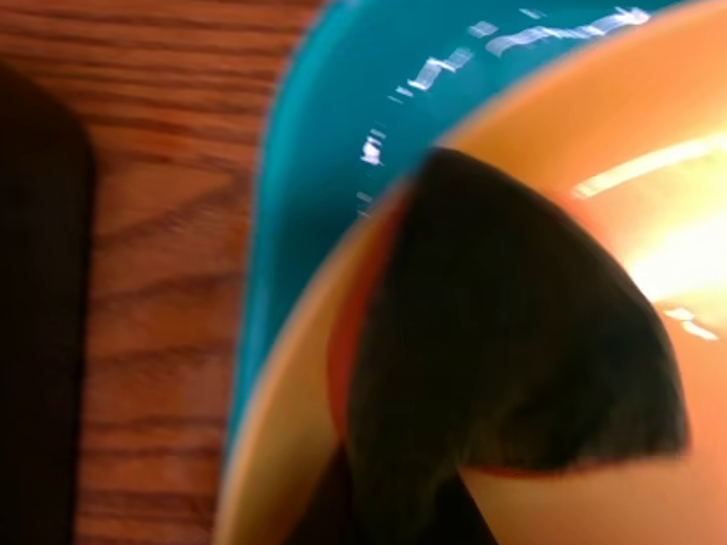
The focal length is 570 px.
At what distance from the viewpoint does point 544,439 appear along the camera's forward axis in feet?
0.289

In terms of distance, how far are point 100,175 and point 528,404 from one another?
8.9cm

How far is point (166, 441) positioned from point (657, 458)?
0.286 ft

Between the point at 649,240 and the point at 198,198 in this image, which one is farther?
the point at 198,198

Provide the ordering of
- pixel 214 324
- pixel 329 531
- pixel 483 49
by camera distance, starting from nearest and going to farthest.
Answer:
pixel 329 531
pixel 483 49
pixel 214 324

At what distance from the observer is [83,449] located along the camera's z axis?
112 mm

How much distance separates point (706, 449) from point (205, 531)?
0.292ft

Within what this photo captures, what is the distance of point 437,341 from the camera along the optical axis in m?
0.080

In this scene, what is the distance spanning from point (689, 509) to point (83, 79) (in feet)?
0.444

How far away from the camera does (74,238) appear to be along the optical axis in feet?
0.352

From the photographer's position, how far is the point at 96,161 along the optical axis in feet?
0.368

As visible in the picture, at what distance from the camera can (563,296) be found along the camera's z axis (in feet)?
0.273

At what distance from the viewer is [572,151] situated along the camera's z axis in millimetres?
84

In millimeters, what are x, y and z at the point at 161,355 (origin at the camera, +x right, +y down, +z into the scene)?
(-38, 16, 108)

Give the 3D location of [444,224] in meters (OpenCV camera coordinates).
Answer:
(0.012, -0.007, 0.081)

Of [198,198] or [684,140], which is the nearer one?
[684,140]

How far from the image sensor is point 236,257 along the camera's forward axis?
0.105 meters

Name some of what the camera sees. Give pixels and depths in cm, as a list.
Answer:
- dark sponge (507, 338): 8.2 cm
